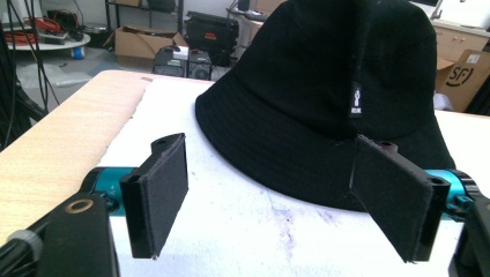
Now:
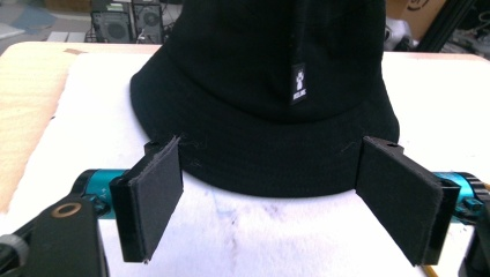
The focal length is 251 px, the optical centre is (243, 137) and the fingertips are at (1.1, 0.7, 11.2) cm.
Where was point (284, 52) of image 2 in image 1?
[343, 74]
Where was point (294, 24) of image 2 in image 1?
[354, 49]
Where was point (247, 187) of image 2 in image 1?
[302, 192]
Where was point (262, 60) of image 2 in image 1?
[322, 80]
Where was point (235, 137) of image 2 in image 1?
[292, 145]
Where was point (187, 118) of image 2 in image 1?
[248, 125]
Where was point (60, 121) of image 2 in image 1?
[136, 121]
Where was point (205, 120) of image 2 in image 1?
[264, 128]
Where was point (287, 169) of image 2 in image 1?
[341, 180]
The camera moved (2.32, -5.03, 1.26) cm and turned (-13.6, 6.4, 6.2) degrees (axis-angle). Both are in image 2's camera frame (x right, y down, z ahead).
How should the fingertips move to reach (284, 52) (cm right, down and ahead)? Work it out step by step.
Match in image 1: (343, 74)
Lens distortion: small
Without the rotation = (343, 74) rotated by (13.6, -6.4, -6.2) degrees = (309, -1)
Disparity in y = -1 − 52 = -53 px
Pixels from centre = -1 − 137 = -138 px
Depth = (focal length × move down − pixels from centre × move ahead) ÷ disparity = (251 × (-5.03) − (-138) × 1.26) ÷ (-53) = (-1262.53 − (-173.88)) ÷ (-53) = -1088.65 ÷ (-53) = 20.5 cm
Right of the camera = (x − centre x) × depth ÷ focal length = (284 − 243) × 20.5 ÷ 251 = 3.3 cm
Down from the camera = (y − centre y) × depth ÷ focal length = (52 − 137) × 20.5 ÷ 251 = -6.9 cm
From the fingertips = (right, down, depth) − fingertips = (3.3, -6.9, 20.5) − (1.1, 0.7, 11.2) = (2.2, -7.6, 9.3) cm
Between the fingers? no
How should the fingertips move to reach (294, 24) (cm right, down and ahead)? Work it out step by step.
Match in image 1: (354, 49)
Lens distortion: small
Without the rotation = (354, 49) rotated by (13.6, -6.4, -6.2) degrees = (319, -31)
Disparity in y = -31 − 24 = -55 px
Pixels from centre = -31 − 137 = -168 px
Depth = (focal length × move down − pixels from centre × move ahead) ÷ disparity = (251 × (-5.03) − (-168) × 1.26) ÷ (-55) = (-1262.53 − (-211.68)) ÷ (-55) = -1050.85 ÷ (-55) = 19.1 cm
Right of the camera = (x − centre x) × depth ÷ focal length = (294 − 243) × 19.1 ÷ 251 = 3.9 cm
Down from the camera = (y − centre y) × depth ÷ focal length = (24 − 137) × 19.1 ÷ 251 = -8.6 cm
From the fingertips = (right, down, depth) − fingertips = (3.9, -8.6, 19.1) − (1.1, 0.7, 11.2) = (2.8, -9.3, 7.9) cm
Between the fingers? no
